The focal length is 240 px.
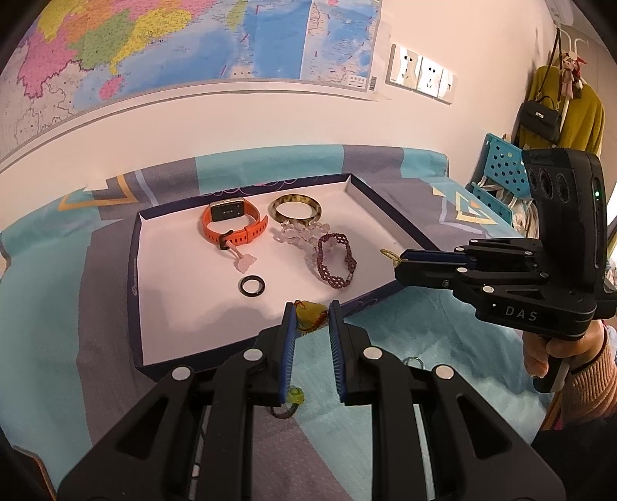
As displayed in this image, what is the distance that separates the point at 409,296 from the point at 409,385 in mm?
176

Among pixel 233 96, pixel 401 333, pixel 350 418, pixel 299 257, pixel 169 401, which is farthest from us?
pixel 233 96

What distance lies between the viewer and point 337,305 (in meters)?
0.116

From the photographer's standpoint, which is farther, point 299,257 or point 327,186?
point 327,186

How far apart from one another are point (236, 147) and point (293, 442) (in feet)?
1.197

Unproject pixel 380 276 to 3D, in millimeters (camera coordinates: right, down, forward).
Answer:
(72, 29, 237)

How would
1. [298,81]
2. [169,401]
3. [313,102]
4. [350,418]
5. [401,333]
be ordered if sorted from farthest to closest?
[313,102] → [298,81] → [401,333] → [350,418] → [169,401]

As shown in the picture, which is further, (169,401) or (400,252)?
(400,252)

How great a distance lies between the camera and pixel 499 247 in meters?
0.153

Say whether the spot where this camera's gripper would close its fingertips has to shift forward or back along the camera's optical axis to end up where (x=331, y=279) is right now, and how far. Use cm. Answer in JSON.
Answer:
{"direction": "forward", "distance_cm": 8.5}

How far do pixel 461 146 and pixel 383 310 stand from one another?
685 millimetres

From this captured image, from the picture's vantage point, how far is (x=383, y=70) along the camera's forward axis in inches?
13.11

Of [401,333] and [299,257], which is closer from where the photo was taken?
[401,333]

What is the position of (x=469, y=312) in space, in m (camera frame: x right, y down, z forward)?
(0.177, 0.071, 0.214)

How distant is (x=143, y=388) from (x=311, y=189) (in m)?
0.301

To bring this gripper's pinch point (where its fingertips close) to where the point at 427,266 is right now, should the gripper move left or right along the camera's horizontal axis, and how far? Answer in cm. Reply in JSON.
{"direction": "right", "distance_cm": 8.0}

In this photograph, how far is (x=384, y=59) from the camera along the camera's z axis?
1.040ft

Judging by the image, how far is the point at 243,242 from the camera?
24.0cm

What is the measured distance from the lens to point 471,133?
1.893 ft

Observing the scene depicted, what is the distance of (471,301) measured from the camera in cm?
11.2

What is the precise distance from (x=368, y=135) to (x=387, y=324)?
37.3 centimetres

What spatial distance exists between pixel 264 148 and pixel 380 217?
20.5 centimetres

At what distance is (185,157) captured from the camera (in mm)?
294

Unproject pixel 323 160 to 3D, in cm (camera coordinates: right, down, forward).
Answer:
(2.2, -15.2, 39.2)

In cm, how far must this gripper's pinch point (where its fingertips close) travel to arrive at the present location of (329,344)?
6.5

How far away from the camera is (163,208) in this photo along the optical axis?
233mm

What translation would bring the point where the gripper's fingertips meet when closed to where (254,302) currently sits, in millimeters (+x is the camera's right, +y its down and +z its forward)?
(-48, 11, 64)
